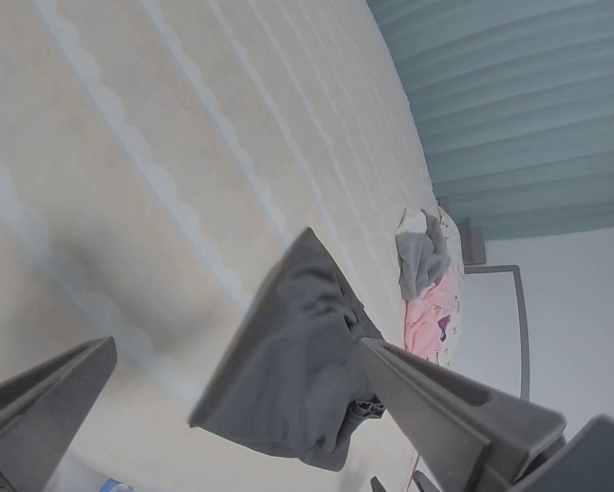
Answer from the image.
Roughly how far is the surface at column 1, row 120 from the surface at column 112, row 157 in the actual scene? In centimeters, please. Leave out the unit. -> 6.3
So how far away from us is the surface at column 366, row 427 in this picture? In centimeters, please. Leave out the unit. -> 43.7
What's the camera's distance to the surface at column 453, row 282? In centimeters, please. Leave out the unit. -> 73.8
Estimate how far from the lens the surface at column 112, row 157 is. In centimeters, please. Leave out the unit. -> 11.3
i need the depth for the surface at column 117, row 160
In centimeters, please. Leave out the unit. -> 11.6
The surface at column 271, row 83 and the surface at column 1, row 120: which one is nearer to the camera? -> surface at column 1, row 120
In this picture, how far from the camera is the surface at column 388, row 333? In centimeters, please. Leave out the unit. -> 51.9
